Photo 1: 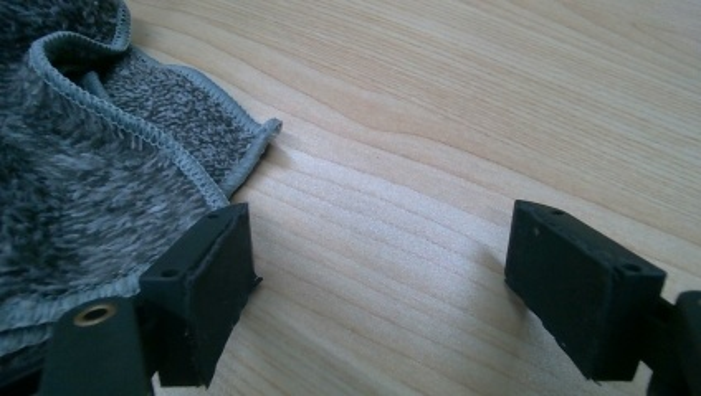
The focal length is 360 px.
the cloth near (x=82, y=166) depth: 12.6 cm
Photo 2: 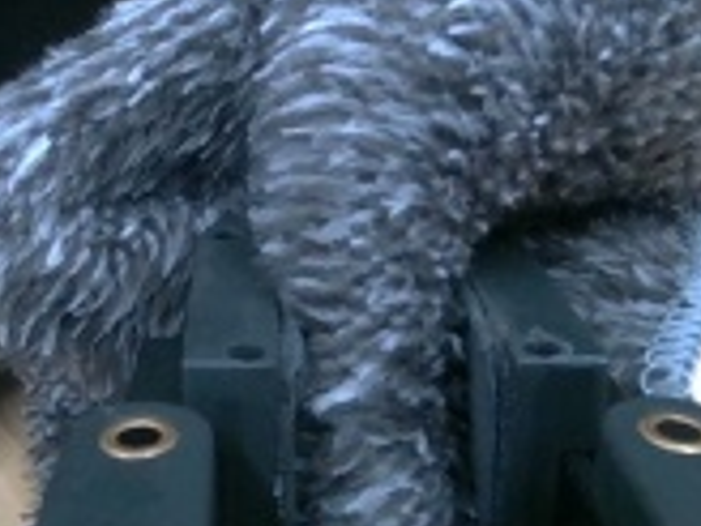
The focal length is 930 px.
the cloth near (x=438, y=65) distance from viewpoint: 8.4 cm
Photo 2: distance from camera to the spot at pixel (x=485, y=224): 9.0 cm
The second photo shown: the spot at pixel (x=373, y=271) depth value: 8.3 cm
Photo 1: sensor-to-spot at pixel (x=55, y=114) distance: 12.7 cm
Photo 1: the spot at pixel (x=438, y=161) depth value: 14.1 cm
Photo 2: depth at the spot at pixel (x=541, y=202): 9.5 cm
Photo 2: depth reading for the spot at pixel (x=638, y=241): 10.3 cm
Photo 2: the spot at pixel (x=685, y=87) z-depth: 9.4 cm
